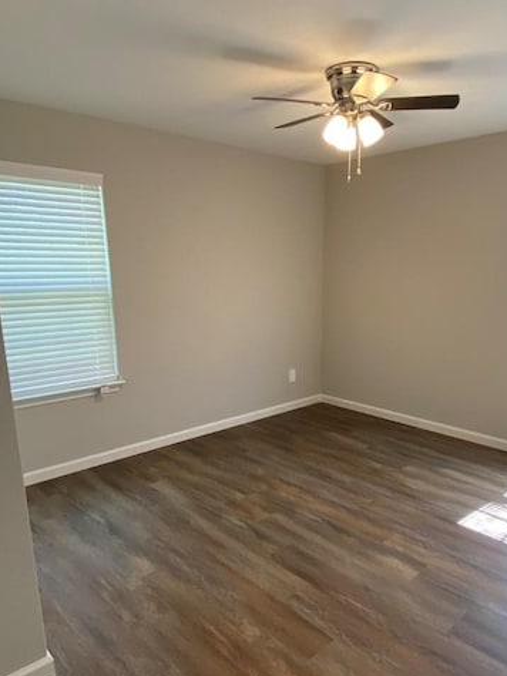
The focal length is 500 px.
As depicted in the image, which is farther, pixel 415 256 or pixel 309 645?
pixel 415 256

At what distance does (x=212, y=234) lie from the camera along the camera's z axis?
4.28m

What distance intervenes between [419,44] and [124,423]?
3136mm

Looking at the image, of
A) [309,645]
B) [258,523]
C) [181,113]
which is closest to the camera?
[309,645]

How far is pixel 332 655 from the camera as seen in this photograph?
186 cm

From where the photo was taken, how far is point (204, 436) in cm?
440

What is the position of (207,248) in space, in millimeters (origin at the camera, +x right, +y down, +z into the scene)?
(-359, -724, 4254)

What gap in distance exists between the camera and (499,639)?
1.88 metres

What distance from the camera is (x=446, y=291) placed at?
13.7ft

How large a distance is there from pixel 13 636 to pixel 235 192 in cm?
356

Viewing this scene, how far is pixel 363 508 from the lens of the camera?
2.99 m

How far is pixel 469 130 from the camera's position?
3699 mm

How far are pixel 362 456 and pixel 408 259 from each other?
183 centimetres

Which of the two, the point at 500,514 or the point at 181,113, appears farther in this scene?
the point at 181,113

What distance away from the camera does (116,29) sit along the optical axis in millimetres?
2278

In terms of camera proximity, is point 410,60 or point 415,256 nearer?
point 410,60

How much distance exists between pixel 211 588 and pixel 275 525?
63 centimetres

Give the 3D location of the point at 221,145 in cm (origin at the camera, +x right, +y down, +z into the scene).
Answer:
(-23, -156, 426)

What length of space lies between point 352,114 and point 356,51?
275 mm

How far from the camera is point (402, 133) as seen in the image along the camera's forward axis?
3.77 meters

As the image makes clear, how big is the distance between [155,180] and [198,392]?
1740mm

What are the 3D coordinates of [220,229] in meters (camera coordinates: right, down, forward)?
(-0.26, -0.89, 4.32)

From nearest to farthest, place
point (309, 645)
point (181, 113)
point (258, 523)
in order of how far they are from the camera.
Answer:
point (309, 645) < point (258, 523) < point (181, 113)
